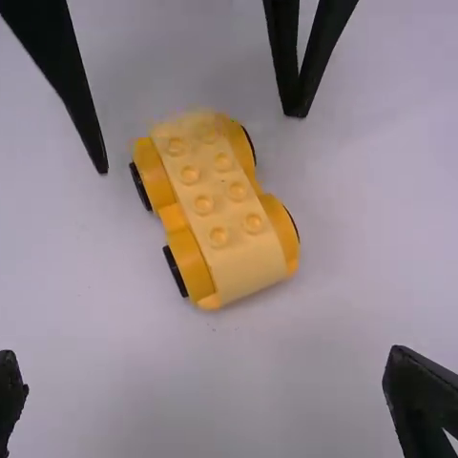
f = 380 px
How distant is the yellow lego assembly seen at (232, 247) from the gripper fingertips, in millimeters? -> 69 mm
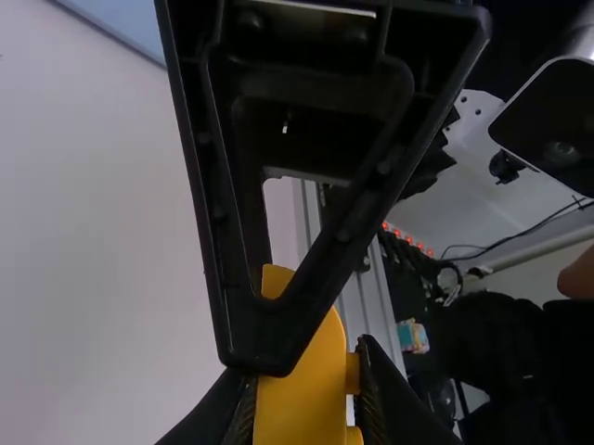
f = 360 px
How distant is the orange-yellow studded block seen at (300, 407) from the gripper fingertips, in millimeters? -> 18 mm
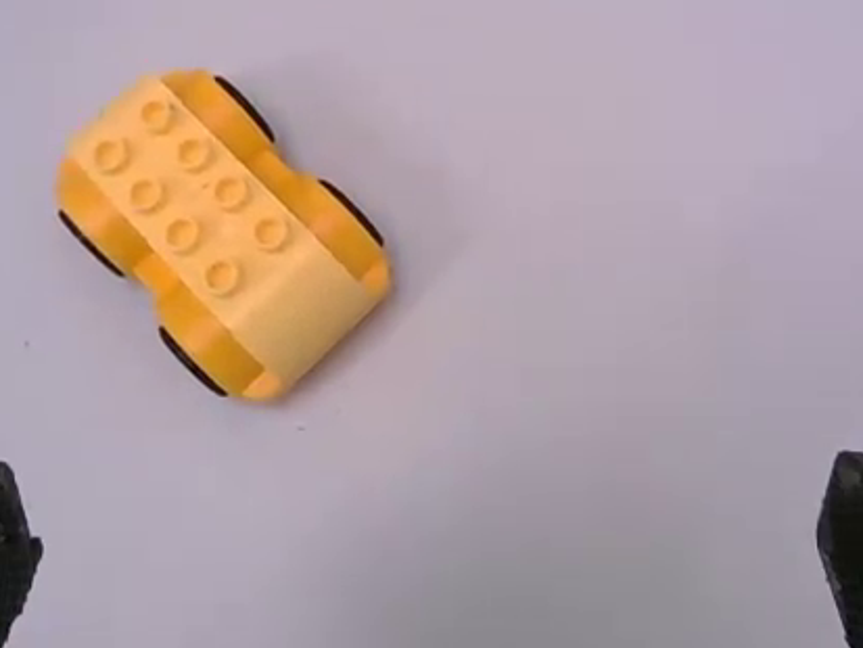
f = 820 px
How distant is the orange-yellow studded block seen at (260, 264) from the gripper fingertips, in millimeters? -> 117 mm
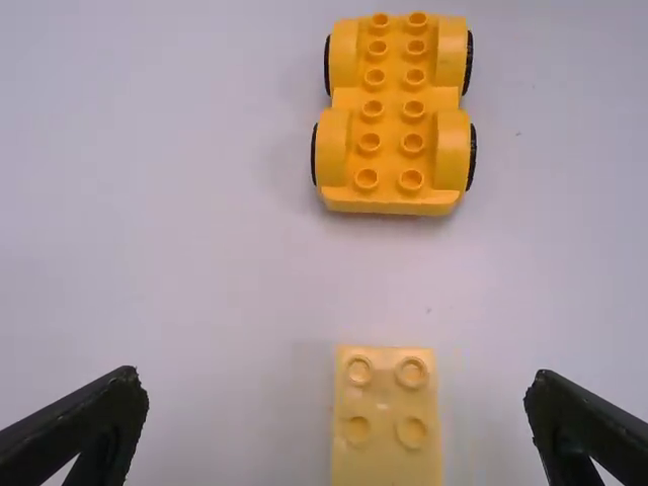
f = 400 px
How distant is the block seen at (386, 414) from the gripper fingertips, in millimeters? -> 33 mm
